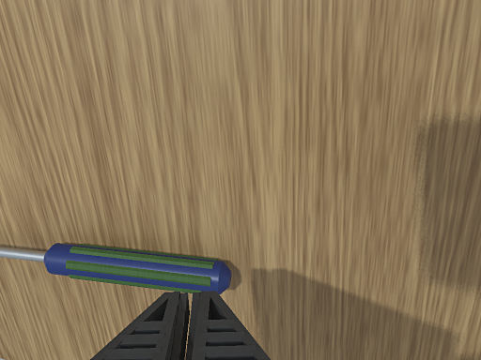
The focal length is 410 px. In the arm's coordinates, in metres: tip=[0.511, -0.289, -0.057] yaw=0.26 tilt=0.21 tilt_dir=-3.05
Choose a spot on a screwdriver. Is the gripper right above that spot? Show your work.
Screwdriver: at (130, 267)
Spot straight below the gripper: (227, 215)
Error right in the picture ≈ -0.029 m
Error up in the picture ≈ -0.016 m
Picture right, in the arm's axes = (cos(yaw), sin(yaw)) = (cos(0.26), sin(0.26)) = (0.966, 0.257)
Picture up, in the arm's axes = (-sin(yaw), cos(yaw)) = (-0.257, 0.966)
Move = error right × picture right + error up × picture up = -0.029 × (0.966, 0.257) + (-0.016) × (-0.257, 0.966) = (-0.024, -0.023) m
New position = tip + move = (0.511, -0.289) + (-0.024, -0.023) = (0.487, -0.312) m
Distance to move = √((-0.024)² + (-0.023)²) = 0.033 m
Lined up (within 0.02 m)? 0.033 ≥ 0.02, so no
